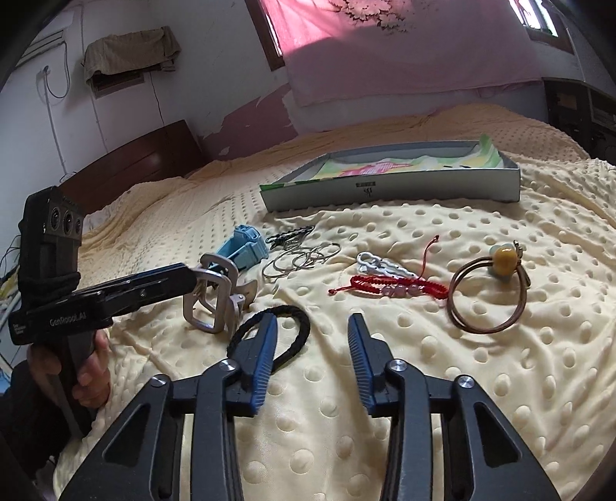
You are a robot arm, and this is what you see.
<question>Compute the depth of point (225,398) in camera coordinates.
A) 6 cm
B) 13 cm</question>
<answer>A</answer>
<question>Along the viewing direction, how far away is point (203,277)?
A) 28 cm
B) 51 cm
C) 9 cm
D) 16 cm</question>
<answer>D</answer>
<question>I'd like the distance from the camera to point (123,340).
A) 5 cm
B) 9 cm
C) 3 cm
D) 18 cm</question>
<answer>D</answer>
<question>Can you tell how far point (152,331) is from the camera?
A) 18 cm
B) 109 cm
C) 60 cm
D) 32 cm</question>
<answer>A</answer>
<question>Looking at this photo, is point (433,332) farther from the camera than point (198,176)?
A) No
B) Yes</question>
<answer>A</answer>
<question>depth of point (307,317)
A) 20 cm
B) 14 cm
C) 10 cm</question>
<answer>B</answer>
<question>Distance, point (123,340) to point (307,317)?
A) 7 cm
B) 12 cm
C) 20 cm</question>
<answer>C</answer>
